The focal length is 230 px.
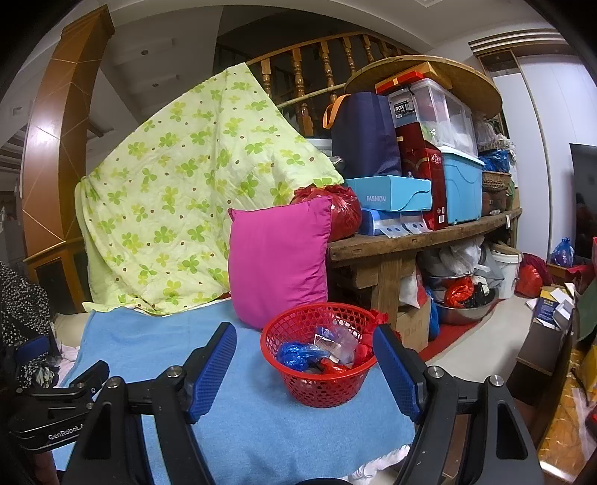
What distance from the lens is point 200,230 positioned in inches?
45.00

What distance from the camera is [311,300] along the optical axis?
1.815 ft

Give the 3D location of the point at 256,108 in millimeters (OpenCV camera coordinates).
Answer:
(-244, -825, 1005)

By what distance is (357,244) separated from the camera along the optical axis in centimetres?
60.6

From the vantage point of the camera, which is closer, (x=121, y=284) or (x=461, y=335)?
(x=121, y=284)

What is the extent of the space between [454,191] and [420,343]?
75.2cm

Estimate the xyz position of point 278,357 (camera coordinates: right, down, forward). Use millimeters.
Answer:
(-46, 181, 412)

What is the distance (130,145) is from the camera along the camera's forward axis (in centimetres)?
93.1

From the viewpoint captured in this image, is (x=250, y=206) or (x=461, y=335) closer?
(x=250, y=206)

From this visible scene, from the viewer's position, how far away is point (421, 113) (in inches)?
29.44

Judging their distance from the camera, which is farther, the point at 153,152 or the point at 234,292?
the point at 153,152

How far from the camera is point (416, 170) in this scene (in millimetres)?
746

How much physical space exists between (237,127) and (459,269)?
1394mm

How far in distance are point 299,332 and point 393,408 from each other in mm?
282

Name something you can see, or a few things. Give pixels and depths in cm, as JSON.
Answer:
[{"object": "trash", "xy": [320, 354], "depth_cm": 39.5}, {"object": "red basket", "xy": [321, 384], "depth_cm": 33.7}, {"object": "wooden counter", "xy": [410, 239], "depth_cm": 68.8}, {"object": "floor", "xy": [485, 336], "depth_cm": 101.5}]

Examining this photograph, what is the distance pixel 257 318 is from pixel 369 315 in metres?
0.33

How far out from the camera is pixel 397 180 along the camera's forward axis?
63.1cm

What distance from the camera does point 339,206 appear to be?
2.041 feet
